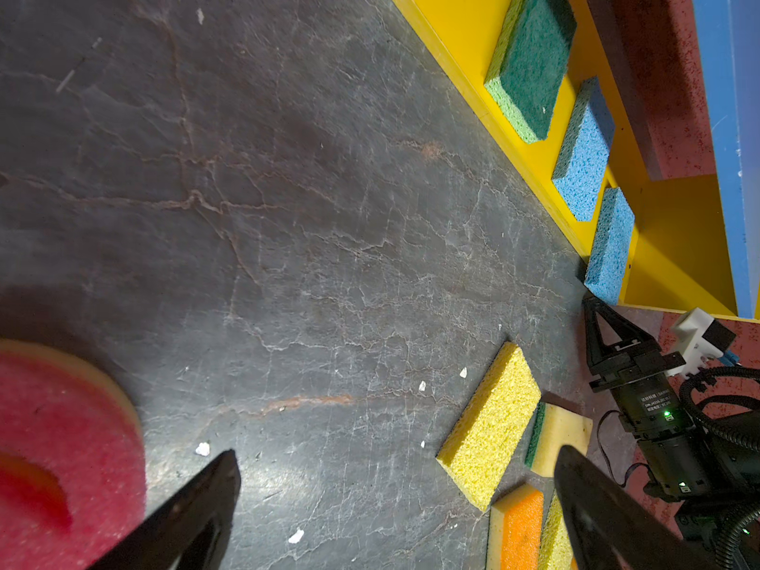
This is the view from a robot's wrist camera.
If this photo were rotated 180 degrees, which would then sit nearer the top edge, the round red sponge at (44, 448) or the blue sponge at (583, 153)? the round red sponge
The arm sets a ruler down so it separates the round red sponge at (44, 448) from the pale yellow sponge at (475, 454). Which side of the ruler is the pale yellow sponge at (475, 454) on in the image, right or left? right
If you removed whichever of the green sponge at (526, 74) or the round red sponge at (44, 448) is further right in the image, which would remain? the round red sponge
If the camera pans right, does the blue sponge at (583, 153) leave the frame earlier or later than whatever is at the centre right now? later
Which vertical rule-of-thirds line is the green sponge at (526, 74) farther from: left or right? left
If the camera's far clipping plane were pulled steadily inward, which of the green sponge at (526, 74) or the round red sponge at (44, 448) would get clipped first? the green sponge
